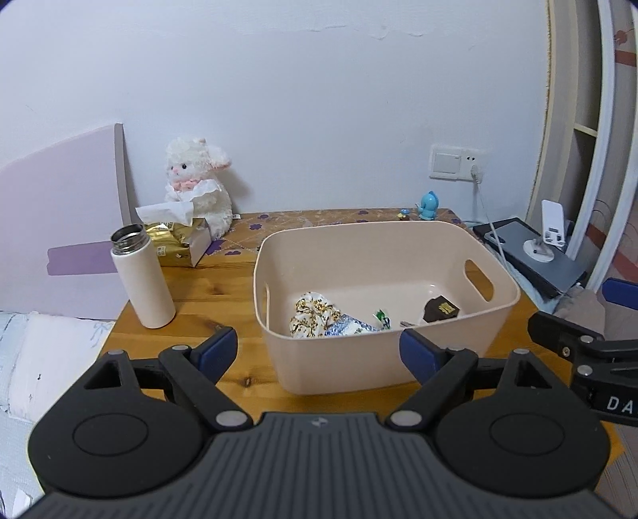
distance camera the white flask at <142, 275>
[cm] 35.6
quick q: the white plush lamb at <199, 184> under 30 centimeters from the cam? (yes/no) no
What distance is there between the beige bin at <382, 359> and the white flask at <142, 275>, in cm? 32.2
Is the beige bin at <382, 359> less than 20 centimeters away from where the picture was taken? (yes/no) no
